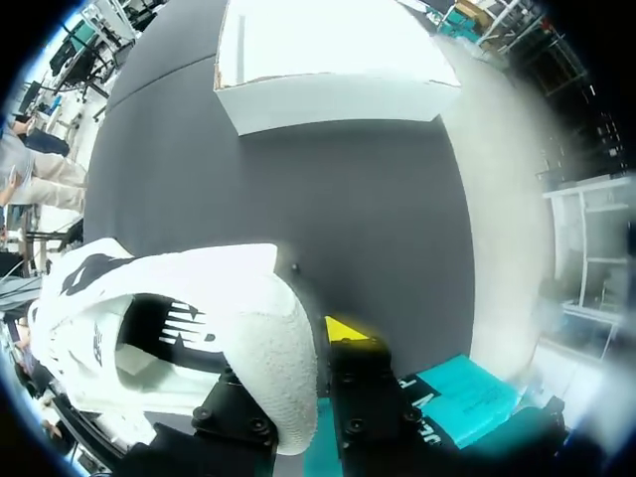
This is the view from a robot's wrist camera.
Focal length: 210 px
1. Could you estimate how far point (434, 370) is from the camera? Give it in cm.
24.0 cm.
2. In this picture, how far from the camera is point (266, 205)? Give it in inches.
9.7 in.
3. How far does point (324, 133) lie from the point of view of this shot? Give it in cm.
24.8 cm.
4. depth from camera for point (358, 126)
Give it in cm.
25.0 cm.
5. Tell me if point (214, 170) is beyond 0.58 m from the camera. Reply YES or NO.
NO.
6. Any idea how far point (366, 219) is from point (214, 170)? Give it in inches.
8.1 in.
